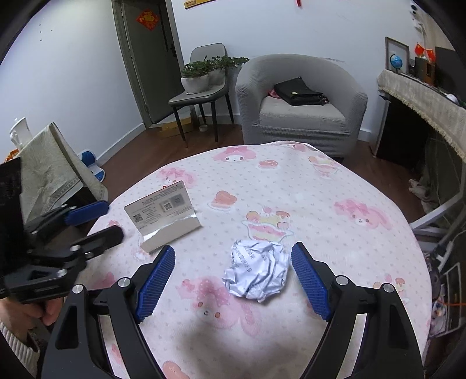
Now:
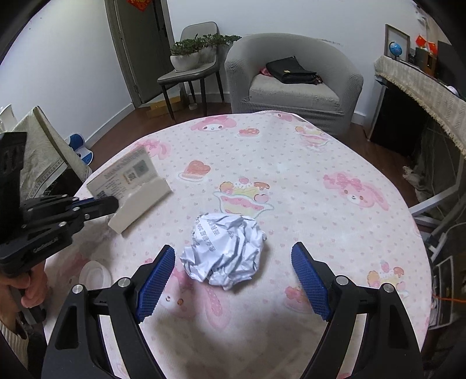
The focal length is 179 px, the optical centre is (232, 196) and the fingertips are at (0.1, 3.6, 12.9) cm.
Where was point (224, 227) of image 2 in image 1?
[258, 252]
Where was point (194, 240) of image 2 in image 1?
[234, 264]
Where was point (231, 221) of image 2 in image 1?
[264, 247]
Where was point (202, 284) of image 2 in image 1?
[238, 298]
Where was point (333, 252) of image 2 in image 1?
[343, 269]
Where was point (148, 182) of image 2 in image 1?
[183, 212]
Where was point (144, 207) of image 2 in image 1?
[177, 234]
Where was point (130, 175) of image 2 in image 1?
[166, 205]
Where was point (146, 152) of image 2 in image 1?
[184, 187]
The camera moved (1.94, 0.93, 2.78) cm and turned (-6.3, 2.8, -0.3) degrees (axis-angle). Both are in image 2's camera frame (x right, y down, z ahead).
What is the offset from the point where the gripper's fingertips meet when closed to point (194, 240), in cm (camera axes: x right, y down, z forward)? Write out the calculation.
In image 1: (234, 264)
Lens distortion: small
Without the rotation = (234, 264) rotated by (6.3, -2.8, 0.3) degrees = (225, 242)
Parallax in x = 225 - 194 = 31 px
Pixels from centre = 225 - 232 = -7 px
Depth = (focal length · move right - pixels from centre · move ahead) / parallax = (179 · 1.94 - (-7) · 2.78) / 31 = (347.26 - (-19.46)) / 31 = 366.72 / 31 = 11.8 cm
Right of the camera = (x - centre x) · depth / focal length = (194 - 232) · 11.8 / 179 = -2.5 cm
Down from the camera = (y - centre y) · depth / focal length = (240 - 196) · 11.8 / 179 = 2.9 cm
Offset = (right, down, depth) - fingertips = (-2.5, 2.9, 11.8) - (0.1, 3.6, 12.9) = (-2.6, -0.7, -1.1) cm
Would the fingertips close on that exact spot? maybe
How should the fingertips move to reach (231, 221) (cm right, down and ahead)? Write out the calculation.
In image 1: (264, 247)
Lens distortion: small
Without the rotation = (264, 247) rotated by (6.3, -2.8, 0.3) degrees = (254, 226)
Parallax in x = 254 - 231 = 23 px
Pixels from centre = 254 - 232 = 22 px
Depth = (focal length · move right - pixels from centre · move ahead) / parallax = (179 · 1.94 - 22 · 2.78) / 23 = (347.26 - 61.16) / 23 = 286.1 / 23 = 12.4 cm
Right of the camera = (x - centre x) · depth / focal length = (231 - 232) · 12.4 / 179 = -0.1 cm
Down from the camera = (y - centre y) · depth / focal length = (221 - 196) · 12.4 / 179 = 1.7 cm
Offset = (right, down, depth) - fingertips = (-0.1, 1.7, 12.4) - (0.1, 3.6, 12.9) = (-0.2, -1.9, -0.5) cm
Would the fingertips close on that exact spot? no
